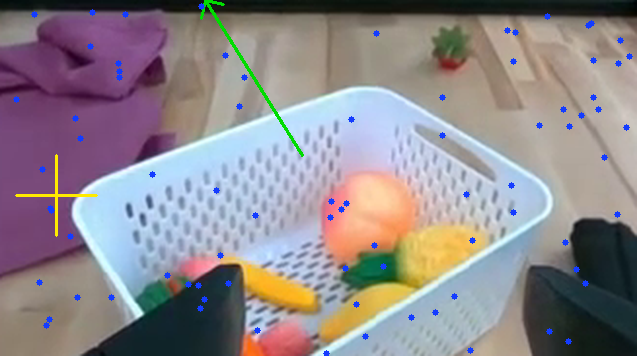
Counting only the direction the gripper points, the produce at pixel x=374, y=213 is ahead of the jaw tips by 23.2 cm.
